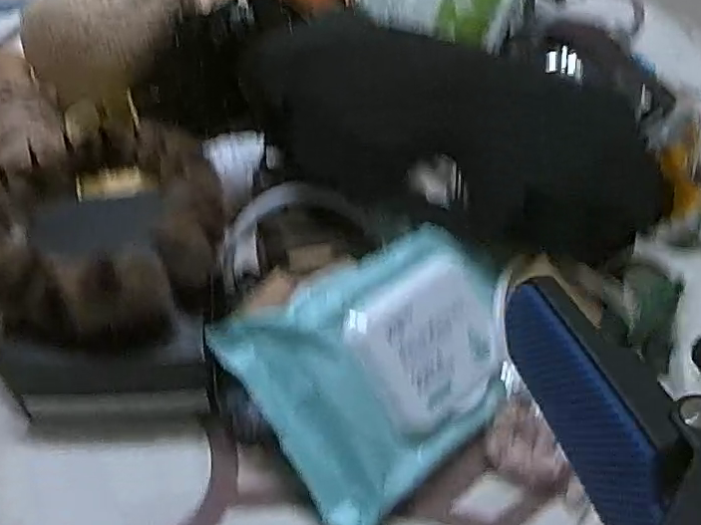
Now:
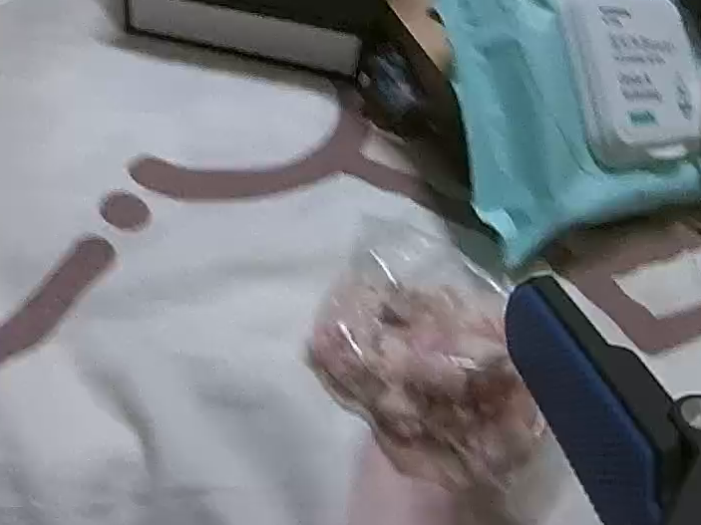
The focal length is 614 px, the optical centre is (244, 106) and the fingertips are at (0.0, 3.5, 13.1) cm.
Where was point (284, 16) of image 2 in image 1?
[143, 390]
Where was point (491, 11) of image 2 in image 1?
[295, 375]
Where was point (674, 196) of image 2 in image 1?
[482, 423]
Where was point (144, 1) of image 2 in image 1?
[34, 400]
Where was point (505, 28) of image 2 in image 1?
[309, 384]
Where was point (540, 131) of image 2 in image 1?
[355, 448]
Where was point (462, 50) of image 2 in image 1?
[279, 416]
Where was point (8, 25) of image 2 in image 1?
out of view
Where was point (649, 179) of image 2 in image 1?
[453, 431]
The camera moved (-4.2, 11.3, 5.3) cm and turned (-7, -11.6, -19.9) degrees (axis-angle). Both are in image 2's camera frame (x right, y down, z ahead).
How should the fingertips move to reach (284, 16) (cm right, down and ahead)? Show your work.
Match in image 1: (143, 390)
Lens distortion: too large to triangulate
Depth ~ 21.1 cm
Right of the camera = (x - centre x) * depth / focal length = (284 - 244) * 21.1 / 614 = 1.4 cm
Down from the camera = (y - centre y) * depth / focal length = (16 - 106) * 21.1 / 614 = -3.1 cm
From the fingertips = (right, down, depth) - fingertips = (1.4, -3.1, 21.1) - (0.0, 3.5, 13.1) = (1.4, -6.6, 8.0) cm
If I closed now, would that point be between the fingertips? no
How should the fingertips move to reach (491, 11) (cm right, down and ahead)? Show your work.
Match in image 1: (295, 375)
Lens distortion: too large to triangulate
Depth ~ 17.4 cm
Right of the camera ~ 7.5 cm
Down from the camera ~ -2.9 cm
From the fingertips = (right, down, depth) - fingertips = (7.5, -2.9, 17.4) - (0.0, 3.5, 13.1) = (7.5, -6.4, 4.3) cm
If I closed now, would that point be between the fingertips? no
